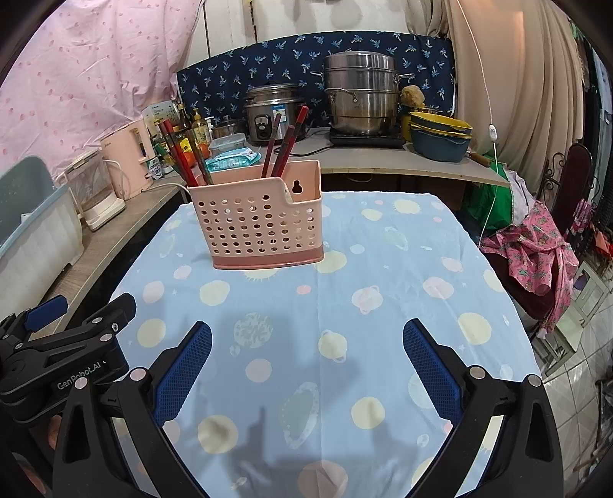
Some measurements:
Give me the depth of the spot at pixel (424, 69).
29.0 inches.

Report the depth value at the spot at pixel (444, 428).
6.4 inches.

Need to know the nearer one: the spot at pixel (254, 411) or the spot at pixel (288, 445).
The spot at pixel (288, 445).

